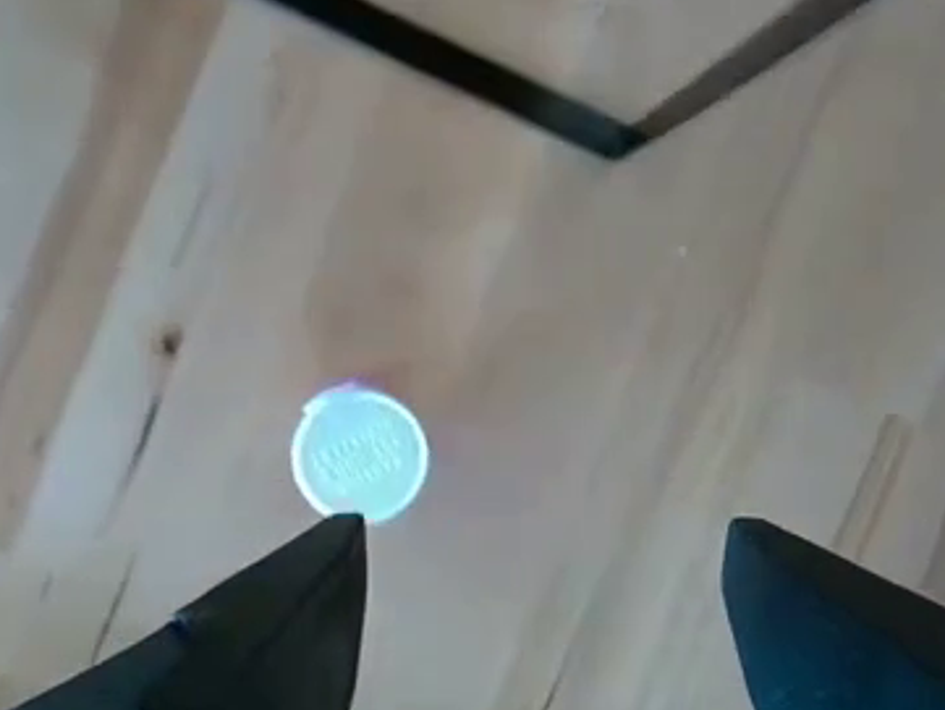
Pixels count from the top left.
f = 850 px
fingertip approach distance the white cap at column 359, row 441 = 60 mm
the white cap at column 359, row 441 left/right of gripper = left
